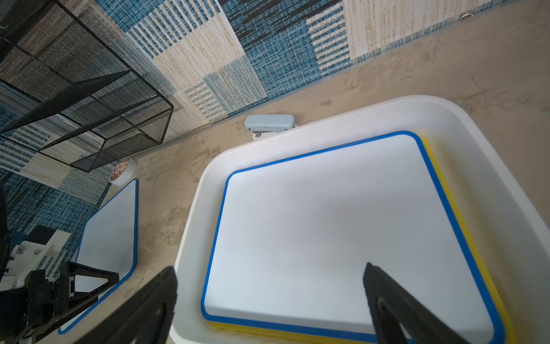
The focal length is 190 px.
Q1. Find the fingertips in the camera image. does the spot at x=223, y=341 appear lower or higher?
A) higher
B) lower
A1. B

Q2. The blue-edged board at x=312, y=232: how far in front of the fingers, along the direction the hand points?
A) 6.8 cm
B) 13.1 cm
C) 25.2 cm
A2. B

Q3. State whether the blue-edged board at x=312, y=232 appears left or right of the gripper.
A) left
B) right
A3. B

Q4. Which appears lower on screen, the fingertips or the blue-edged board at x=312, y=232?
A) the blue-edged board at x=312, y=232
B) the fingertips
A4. B

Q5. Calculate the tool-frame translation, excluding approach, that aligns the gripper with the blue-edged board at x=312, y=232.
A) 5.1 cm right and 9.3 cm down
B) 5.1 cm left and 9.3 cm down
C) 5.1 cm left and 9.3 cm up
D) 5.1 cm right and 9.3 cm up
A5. A

